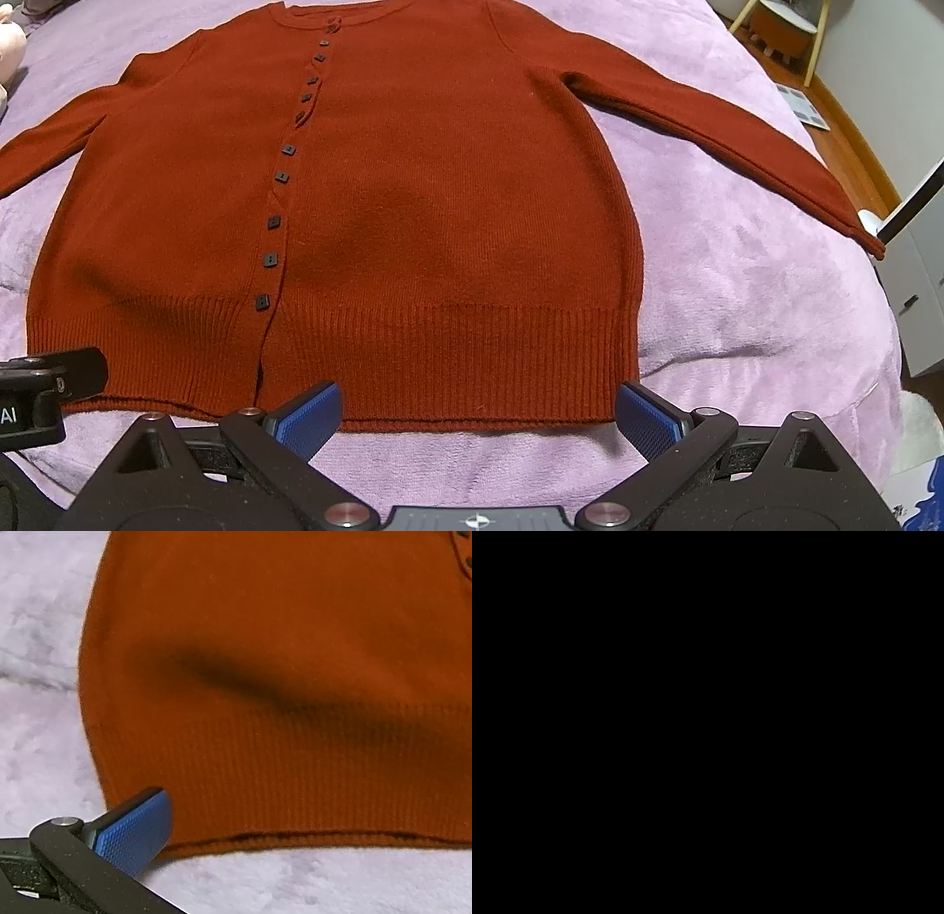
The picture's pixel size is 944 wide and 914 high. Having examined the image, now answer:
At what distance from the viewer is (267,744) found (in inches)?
10.11

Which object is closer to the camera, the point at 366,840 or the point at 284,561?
the point at 366,840

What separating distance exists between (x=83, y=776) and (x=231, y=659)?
0.361 ft

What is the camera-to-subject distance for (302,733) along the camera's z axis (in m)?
0.253

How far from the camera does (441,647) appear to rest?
0.253 metres

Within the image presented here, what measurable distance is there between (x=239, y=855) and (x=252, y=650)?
108 millimetres

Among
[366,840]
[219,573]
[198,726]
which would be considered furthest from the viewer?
[219,573]

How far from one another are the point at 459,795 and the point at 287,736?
0.092 m

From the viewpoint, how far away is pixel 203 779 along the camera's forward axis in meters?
0.259

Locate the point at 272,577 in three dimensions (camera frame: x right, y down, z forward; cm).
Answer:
(2.0, -8.6, 29.0)

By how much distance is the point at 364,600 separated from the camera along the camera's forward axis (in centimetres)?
27.4

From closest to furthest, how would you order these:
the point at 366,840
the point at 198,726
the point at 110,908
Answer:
the point at 110,908 → the point at 366,840 → the point at 198,726

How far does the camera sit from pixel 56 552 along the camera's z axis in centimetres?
34.6

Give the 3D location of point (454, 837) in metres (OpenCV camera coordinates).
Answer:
(0.106, 0.059, 0.229)

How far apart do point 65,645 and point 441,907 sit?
0.271 meters

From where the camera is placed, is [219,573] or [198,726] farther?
[219,573]

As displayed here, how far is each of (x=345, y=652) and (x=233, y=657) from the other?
0.060 meters

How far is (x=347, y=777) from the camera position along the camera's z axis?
24.6cm

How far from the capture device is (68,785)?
282mm

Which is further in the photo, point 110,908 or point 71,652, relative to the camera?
point 71,652

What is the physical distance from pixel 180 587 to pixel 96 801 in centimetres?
13.6

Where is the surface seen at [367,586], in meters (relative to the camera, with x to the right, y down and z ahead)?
(0.076, -0.079, 0.278)

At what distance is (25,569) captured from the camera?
0.343m
